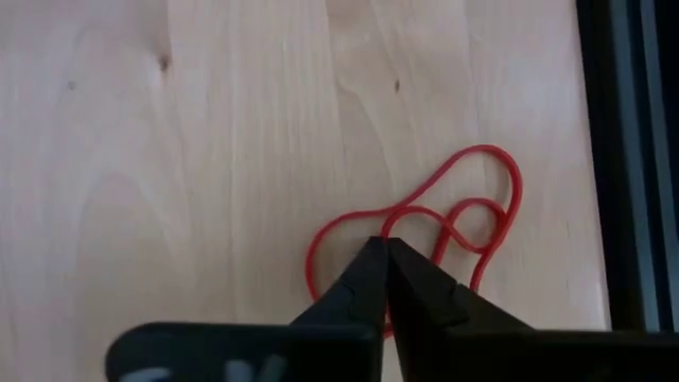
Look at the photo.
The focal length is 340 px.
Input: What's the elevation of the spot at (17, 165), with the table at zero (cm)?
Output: 0.0
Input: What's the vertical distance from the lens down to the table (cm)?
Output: 9.6
